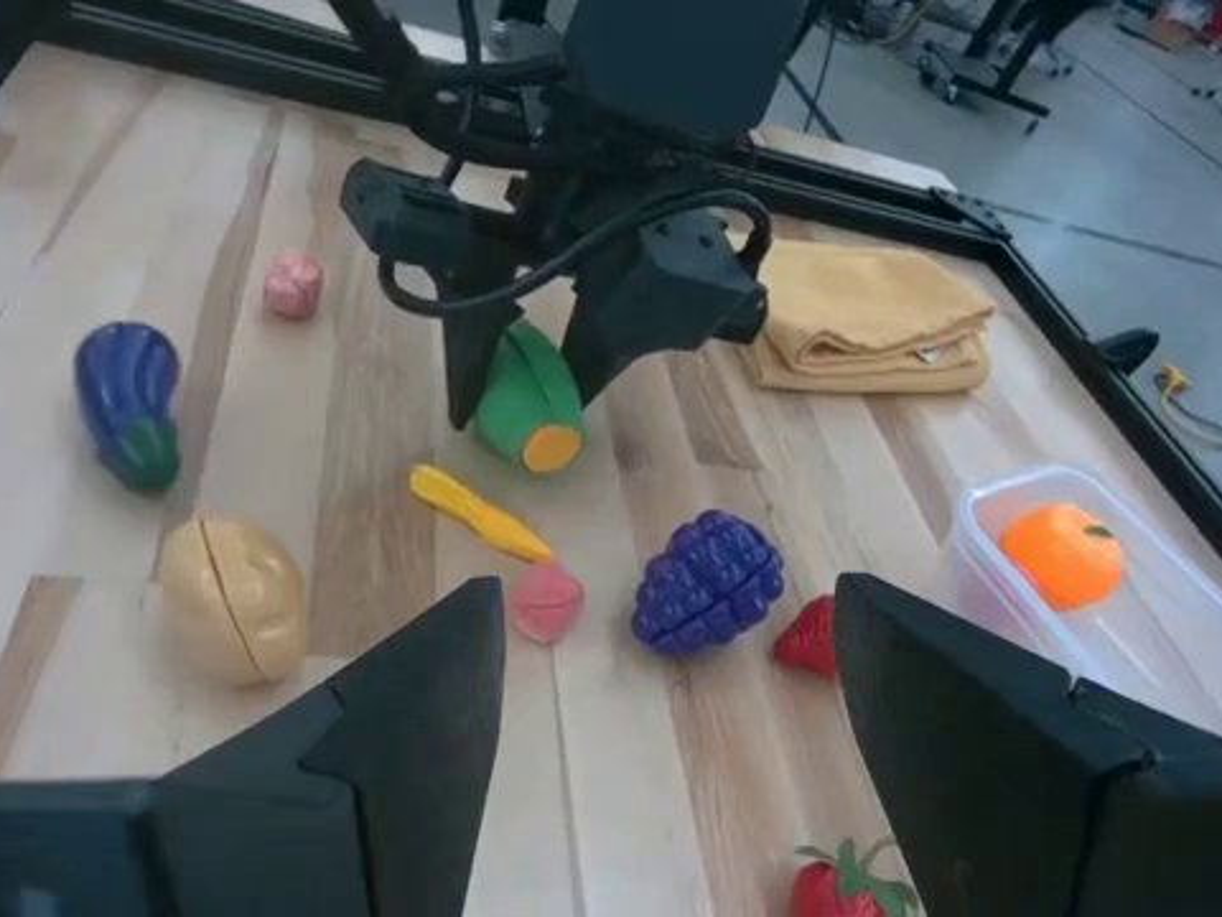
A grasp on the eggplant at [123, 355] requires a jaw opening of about 3.1 centimeters.
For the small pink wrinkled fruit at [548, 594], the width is 2.8 centimeters.
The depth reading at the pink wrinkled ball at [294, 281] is 38.6 centimeters.
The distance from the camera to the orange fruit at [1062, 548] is 39.2 centimeters.
